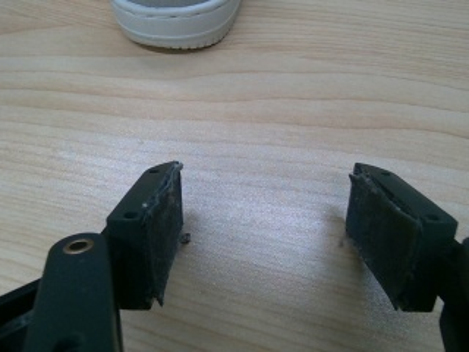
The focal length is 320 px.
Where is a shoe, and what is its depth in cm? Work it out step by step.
Position in the image: (163, 24)
Edge pixels: (119, 24), (232, 24)
Span in the image = 232 - 119 = 113 px
Physical span ≈ 5.1 cm
Distance from the camera = focal length * physical span / span in the image = 320 * 5.1 / 113 = 14.4 cm
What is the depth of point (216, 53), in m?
0.15
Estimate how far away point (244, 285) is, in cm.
9.8
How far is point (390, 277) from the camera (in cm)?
7.2
